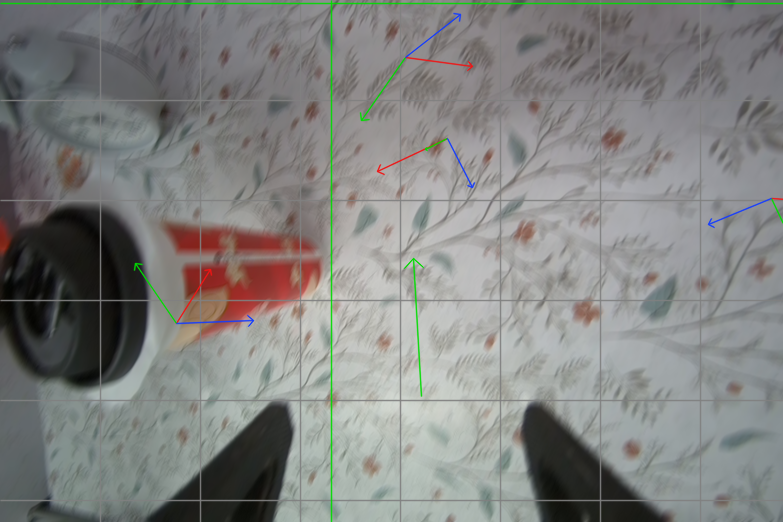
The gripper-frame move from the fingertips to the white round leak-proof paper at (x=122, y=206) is 0.15 m left, 0.04 m up and 0.08 m forward.
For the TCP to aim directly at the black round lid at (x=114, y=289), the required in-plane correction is 0.14 m left and 0.01 m up.
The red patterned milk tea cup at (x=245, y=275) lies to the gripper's left.
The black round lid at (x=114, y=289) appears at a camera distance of 0.14 m.
